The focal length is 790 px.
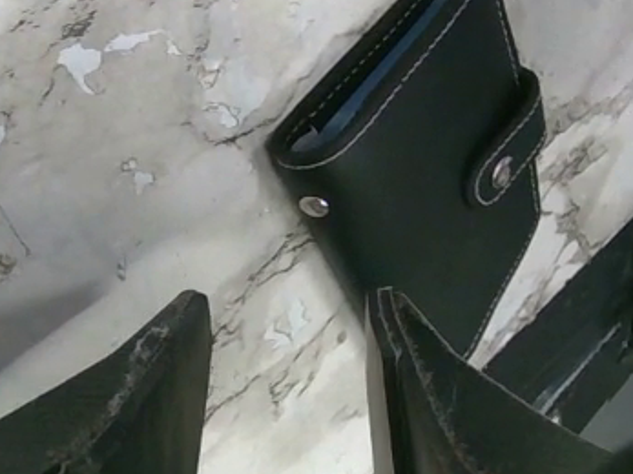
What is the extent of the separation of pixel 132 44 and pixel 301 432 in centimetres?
13.0

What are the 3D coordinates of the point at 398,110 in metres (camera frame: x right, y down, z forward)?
(0.019, -0.030, 0.183)

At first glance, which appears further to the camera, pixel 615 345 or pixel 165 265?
pixel 615 345

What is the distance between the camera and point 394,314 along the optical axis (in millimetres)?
128

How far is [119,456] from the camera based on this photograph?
0.082 meters

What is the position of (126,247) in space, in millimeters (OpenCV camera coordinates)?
(-38, 2, 158)

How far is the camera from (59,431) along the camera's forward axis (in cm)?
8.3

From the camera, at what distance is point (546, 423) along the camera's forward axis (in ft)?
0.282

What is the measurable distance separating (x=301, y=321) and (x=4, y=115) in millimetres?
103

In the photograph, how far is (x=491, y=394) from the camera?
9.4cm

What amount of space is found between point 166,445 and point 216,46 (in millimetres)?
82

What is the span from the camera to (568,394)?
1.267 feet

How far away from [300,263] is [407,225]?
30 mm

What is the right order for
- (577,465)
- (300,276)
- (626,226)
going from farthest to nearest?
1. (626,226)
2. (300,276)
3. (577,465)

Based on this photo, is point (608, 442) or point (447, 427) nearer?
point (447, 427)

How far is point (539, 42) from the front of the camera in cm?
24.9

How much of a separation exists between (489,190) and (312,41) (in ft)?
0.250

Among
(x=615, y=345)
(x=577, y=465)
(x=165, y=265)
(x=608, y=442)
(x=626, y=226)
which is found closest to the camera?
(x=577, y=465)

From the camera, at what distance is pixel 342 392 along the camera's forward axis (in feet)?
0.779

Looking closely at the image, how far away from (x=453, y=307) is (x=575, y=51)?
0.102 metres

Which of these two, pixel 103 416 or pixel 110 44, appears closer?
pixel 103 416

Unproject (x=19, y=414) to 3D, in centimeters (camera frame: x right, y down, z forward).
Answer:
(-3.3, 2.0, 9.0)

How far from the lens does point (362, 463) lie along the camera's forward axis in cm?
26.3
